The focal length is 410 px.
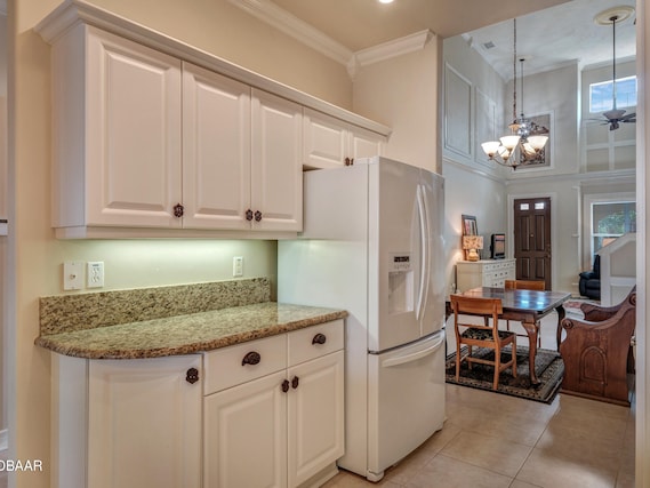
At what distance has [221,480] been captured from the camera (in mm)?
1707

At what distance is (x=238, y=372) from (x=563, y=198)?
390 inches

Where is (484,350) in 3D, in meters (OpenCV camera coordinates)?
(1.85, 1.23, 4.84)

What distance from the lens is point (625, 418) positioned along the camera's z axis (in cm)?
315

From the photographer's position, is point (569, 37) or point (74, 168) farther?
point (569, 37)

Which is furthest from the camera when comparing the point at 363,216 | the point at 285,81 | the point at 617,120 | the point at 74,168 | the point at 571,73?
the point at 571,73

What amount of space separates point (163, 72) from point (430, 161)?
1995 mm

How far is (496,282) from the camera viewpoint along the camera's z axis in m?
7.62

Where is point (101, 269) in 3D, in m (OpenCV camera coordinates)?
(-1.05, 0.12, 1.91)

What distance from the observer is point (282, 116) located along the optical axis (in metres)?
2.36

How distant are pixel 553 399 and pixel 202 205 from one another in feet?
10.9

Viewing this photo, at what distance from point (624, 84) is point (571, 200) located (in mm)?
2690

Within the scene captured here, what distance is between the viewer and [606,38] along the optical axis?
7.92 m

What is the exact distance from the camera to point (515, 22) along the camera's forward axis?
6.97 m

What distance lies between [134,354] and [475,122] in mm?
7951

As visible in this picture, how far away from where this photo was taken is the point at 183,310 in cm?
222

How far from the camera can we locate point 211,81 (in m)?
1.97

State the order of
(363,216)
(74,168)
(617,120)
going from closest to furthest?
(74,168) → (363,216) → (617,120)

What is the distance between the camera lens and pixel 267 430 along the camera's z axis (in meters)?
1.90

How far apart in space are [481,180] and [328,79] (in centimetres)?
619

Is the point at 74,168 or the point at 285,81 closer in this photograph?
the point at 74,168

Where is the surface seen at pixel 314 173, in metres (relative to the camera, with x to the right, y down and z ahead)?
(-0.06, -0.43, 2.50)
